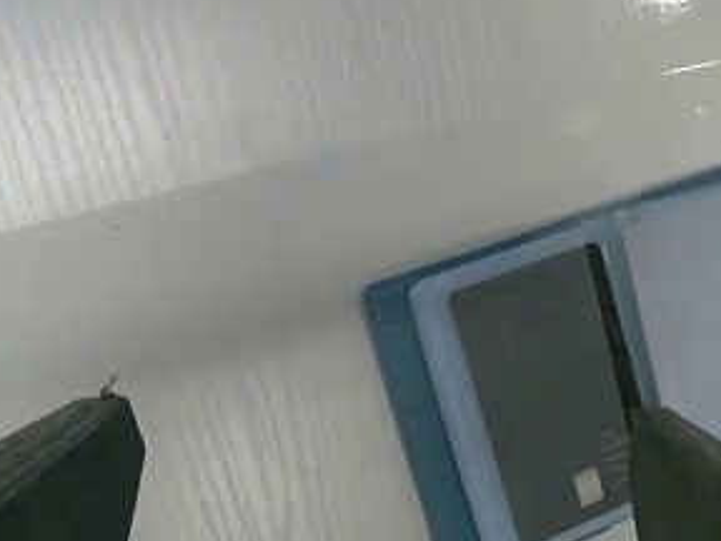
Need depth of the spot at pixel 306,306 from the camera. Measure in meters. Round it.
about 0.30 m
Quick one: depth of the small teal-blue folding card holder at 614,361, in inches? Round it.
about 12 in
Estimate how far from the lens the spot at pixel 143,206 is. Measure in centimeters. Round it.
about 29 cm
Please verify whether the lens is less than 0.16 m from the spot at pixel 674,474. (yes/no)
yes
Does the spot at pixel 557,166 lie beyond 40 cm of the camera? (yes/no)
no
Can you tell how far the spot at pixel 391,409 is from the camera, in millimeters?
about 306 mm
